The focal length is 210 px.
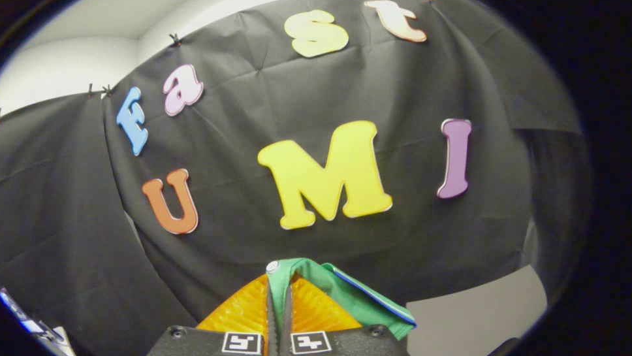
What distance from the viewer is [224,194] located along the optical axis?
0.676 meters

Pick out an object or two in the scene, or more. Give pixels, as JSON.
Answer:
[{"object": "green garment", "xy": [344, 290]}]

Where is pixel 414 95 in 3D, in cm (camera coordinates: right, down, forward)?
(31.3, -29.0, 54.9)

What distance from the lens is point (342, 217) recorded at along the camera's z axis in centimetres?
65.1

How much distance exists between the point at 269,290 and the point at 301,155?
1.742ft

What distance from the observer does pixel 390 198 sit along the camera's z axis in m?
0.621

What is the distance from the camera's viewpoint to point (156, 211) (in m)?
0.706

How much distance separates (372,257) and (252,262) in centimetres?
45.2

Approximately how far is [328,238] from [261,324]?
0.621 metres

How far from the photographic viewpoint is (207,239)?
0.720m

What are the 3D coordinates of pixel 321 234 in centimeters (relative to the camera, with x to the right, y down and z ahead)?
(2.2, 21.0, 67.0)

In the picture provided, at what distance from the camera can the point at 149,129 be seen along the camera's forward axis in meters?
0.665

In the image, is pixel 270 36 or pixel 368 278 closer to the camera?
pixel 270 36

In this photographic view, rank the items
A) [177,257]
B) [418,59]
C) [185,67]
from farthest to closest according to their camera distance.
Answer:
1. [177,257]
2. [185,67]
3. [418,59]

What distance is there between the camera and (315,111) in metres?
0.590

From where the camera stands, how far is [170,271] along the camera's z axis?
29.50 inches

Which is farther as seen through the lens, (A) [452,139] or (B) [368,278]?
(B) [368,278]

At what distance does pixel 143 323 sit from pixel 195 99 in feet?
3.795
